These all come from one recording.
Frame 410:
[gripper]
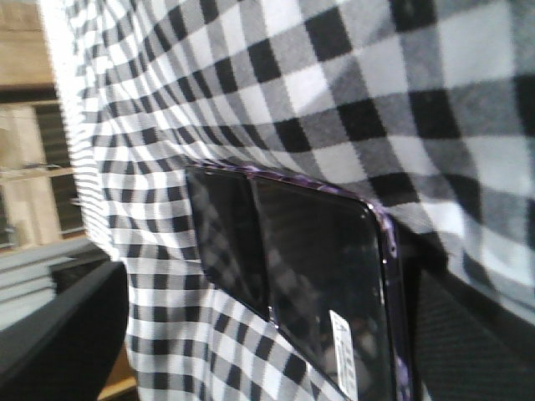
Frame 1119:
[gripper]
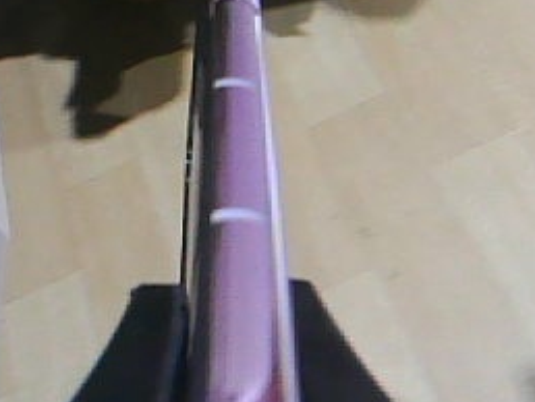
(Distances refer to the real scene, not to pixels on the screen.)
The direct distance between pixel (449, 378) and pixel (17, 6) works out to 100 cm.
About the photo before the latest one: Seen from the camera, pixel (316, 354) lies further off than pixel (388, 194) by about 4 cm.
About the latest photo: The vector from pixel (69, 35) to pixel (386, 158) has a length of 61 cm.
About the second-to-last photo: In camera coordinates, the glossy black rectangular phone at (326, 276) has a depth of 13 cm.
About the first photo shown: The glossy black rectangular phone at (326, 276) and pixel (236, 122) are 6 cm apart.
